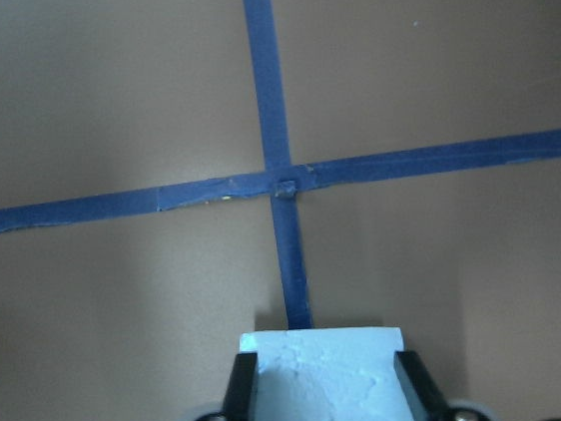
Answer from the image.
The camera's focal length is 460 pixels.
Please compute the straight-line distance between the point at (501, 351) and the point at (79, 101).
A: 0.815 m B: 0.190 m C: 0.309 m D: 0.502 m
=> B: 0.190 m
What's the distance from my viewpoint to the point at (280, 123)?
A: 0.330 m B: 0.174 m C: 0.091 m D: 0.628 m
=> B: 0.174 m
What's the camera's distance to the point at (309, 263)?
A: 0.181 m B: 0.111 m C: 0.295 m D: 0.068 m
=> A: 0.181 m
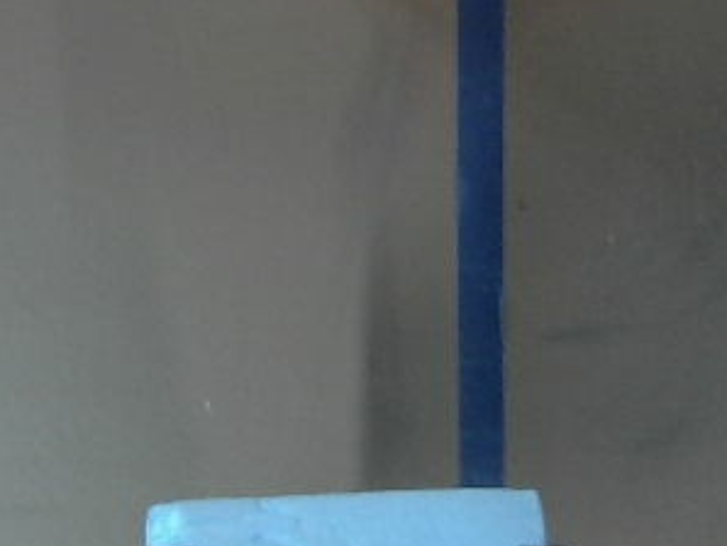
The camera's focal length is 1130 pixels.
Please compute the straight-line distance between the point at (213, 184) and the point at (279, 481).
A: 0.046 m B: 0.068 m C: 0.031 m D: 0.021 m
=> B: 0.068 m
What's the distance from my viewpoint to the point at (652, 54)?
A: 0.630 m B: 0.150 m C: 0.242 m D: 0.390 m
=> C: 0.242 m
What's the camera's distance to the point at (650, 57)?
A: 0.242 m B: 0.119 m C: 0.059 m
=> A: 0.242 m
